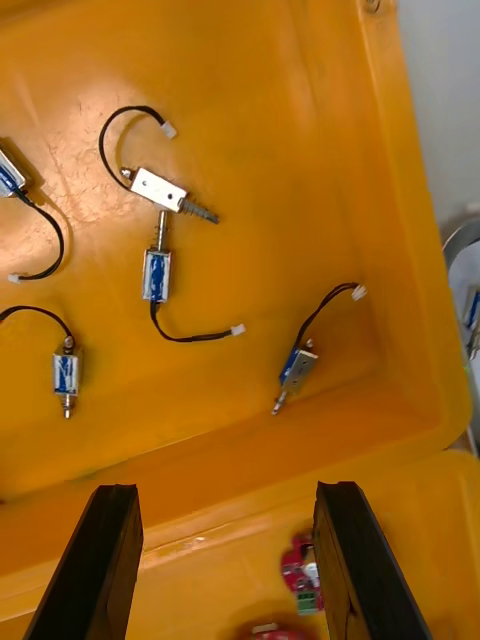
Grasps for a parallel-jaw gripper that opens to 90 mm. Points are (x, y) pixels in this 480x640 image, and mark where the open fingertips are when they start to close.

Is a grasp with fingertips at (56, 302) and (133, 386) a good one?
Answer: No

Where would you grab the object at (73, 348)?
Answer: [[40, 367], [100, 374]]

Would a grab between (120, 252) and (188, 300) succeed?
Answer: Yes

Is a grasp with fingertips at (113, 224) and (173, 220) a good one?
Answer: No

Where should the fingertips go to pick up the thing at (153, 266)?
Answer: [[125, 279], [191, 277]]

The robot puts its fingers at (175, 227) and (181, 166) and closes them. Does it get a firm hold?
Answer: Yes

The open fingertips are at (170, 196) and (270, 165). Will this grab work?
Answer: No

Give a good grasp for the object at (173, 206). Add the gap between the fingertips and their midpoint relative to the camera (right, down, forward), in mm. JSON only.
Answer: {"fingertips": [[165, 227], [190, 169]], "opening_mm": 36, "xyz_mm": [-30, -64, 228]}

